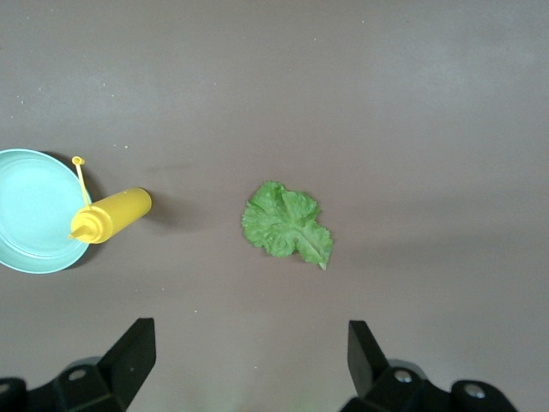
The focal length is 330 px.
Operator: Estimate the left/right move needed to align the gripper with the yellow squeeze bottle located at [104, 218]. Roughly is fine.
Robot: left: 19 centimetres
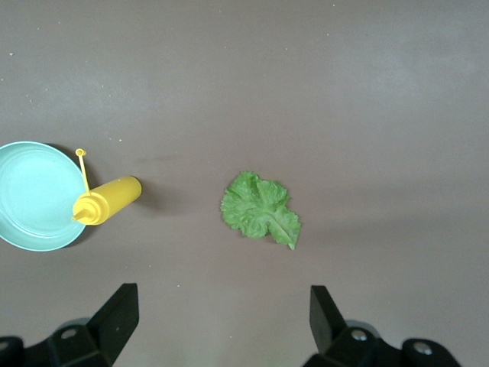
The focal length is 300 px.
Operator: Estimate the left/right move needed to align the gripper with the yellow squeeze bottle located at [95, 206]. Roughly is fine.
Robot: left: 19 centimetres
